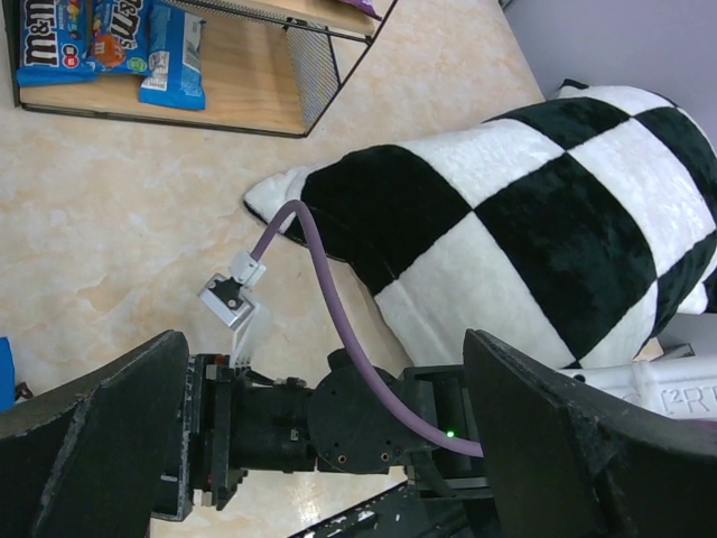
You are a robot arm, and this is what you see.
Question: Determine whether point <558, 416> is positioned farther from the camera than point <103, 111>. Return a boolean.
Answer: false

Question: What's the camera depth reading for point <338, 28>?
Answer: 431 mm

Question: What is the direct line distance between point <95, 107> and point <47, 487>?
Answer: 466 mm

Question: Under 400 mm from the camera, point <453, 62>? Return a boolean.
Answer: false

